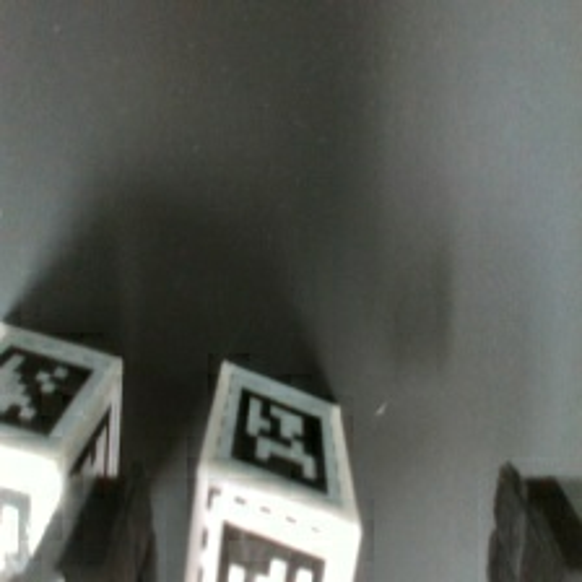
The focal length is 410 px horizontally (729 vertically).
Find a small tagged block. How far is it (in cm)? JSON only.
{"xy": [276, 502], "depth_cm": 7.5}
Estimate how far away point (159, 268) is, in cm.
9.8
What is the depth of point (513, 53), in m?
0.093
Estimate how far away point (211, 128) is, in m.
0.094
